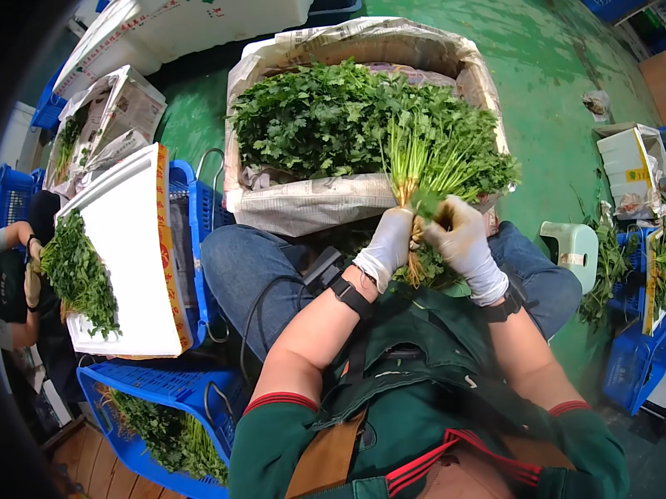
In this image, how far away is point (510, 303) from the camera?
260 mm

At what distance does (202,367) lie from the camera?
0.701m

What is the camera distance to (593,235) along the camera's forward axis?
0.533 m

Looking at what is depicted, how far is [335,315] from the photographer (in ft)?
1.070

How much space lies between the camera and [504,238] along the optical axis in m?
0.544

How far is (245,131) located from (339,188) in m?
0.201

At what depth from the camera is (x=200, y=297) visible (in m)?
0.490

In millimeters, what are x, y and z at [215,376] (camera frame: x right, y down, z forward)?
(-332, 334, 583)

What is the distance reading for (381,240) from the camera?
34.3 centimetres

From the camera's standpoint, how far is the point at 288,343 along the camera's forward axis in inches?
12.45

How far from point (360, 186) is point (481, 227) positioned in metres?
0.236

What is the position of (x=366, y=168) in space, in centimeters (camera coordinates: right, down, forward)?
(6.0, -15.1, 46.0)

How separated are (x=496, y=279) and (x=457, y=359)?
0.140 m

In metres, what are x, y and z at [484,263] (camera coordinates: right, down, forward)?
(0.176, 0.015, 0.261)

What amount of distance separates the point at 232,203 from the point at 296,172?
140 millimetres

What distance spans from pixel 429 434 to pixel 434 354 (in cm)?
19.7

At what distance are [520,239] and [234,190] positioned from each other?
2.238ft

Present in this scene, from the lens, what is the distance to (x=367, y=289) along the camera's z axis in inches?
13.48
